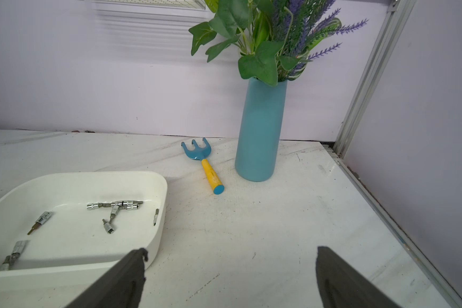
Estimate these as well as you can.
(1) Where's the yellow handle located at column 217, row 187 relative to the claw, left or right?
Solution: left
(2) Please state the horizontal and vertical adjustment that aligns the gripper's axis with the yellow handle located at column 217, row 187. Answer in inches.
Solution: 1.0 in to the left, then 5.5 in down
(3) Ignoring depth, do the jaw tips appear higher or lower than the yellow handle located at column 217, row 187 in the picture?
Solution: lower
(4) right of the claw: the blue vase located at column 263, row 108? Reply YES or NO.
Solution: YES
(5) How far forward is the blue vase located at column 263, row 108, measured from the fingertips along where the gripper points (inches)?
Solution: 10.9 in
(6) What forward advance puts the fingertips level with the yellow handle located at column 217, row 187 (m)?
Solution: 0.249 m
